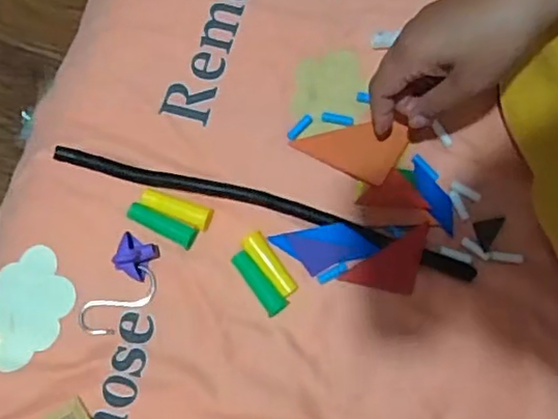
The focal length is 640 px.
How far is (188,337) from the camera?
0.504 meters

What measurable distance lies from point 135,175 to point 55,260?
9.3 centimetres

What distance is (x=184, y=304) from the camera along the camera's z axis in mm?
513

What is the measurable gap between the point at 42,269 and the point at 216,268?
14.0cm

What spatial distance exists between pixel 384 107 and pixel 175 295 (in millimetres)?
220

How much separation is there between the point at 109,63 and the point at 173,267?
0.188m

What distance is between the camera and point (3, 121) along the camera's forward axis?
1.013m

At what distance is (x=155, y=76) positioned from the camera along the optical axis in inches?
21.78

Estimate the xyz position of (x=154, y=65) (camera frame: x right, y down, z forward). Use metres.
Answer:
(-0.107, -0.124, 0.556)

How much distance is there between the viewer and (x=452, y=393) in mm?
503

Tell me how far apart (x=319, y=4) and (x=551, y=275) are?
30.4 cm

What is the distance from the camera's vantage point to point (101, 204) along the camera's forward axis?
0.525 meters

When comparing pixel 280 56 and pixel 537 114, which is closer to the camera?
pixel 537 114

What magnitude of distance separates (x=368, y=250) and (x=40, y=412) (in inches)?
11.14

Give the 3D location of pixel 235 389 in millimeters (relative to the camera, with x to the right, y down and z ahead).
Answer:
(-33, 138, 492)

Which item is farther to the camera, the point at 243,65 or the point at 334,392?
the point at 243,65

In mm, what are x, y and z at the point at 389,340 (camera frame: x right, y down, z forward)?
(88, 104, 510)

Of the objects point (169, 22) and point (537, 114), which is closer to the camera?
point (537, 114)

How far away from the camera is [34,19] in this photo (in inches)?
41.47

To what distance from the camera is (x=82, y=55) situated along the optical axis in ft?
1.879

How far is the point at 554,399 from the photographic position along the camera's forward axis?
508 mm
